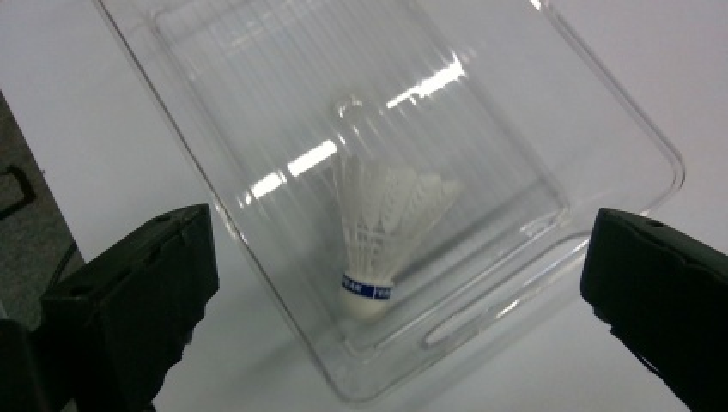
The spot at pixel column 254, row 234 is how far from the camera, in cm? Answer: 21.2 cm
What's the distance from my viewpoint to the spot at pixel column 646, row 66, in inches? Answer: 9.2 in
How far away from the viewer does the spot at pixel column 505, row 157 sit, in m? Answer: 0.221 m
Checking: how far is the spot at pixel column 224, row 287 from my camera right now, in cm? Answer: 20.7 cm
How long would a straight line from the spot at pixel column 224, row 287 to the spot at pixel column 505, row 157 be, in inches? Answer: 7.1 in
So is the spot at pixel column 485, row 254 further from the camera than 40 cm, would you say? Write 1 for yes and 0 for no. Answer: 0
